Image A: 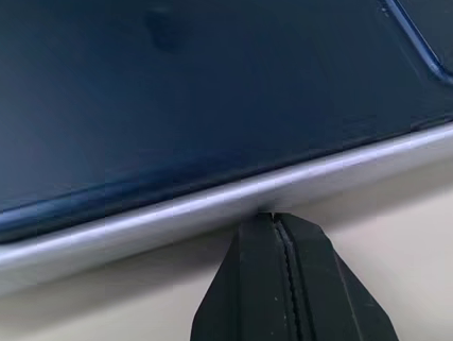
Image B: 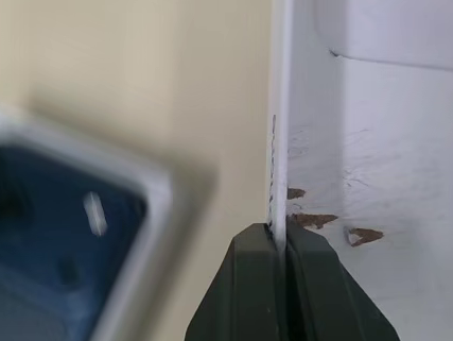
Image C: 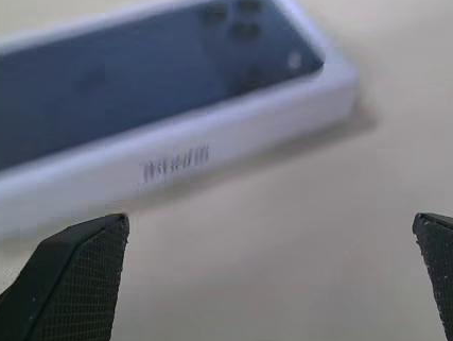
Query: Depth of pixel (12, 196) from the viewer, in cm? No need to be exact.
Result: 15 centimeters
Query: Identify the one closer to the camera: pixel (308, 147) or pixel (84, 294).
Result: pixel (84, 294)
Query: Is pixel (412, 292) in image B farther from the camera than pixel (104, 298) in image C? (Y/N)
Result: Y
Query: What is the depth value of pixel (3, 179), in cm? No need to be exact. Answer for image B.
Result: 14 centimeters
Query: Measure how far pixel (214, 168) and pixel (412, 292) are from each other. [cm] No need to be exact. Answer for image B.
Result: 7 centimeters
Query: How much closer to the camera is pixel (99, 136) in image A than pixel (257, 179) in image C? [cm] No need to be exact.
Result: 10 centimeters
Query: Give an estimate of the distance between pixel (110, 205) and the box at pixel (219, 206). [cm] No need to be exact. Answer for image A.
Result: 2 centimeters
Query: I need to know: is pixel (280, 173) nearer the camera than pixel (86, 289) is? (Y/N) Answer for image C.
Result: N
